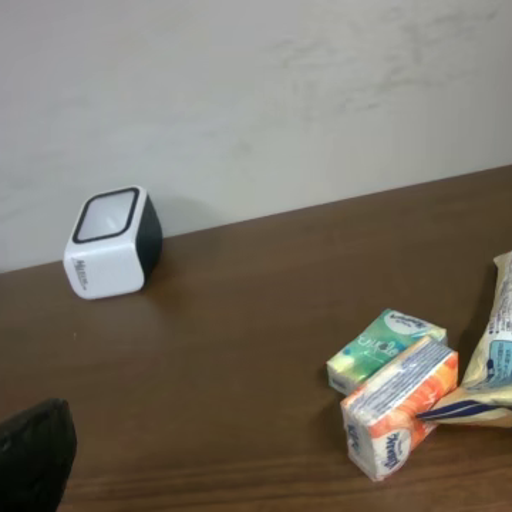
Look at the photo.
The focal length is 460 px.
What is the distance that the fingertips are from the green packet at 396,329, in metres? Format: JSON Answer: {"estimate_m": 0.249}
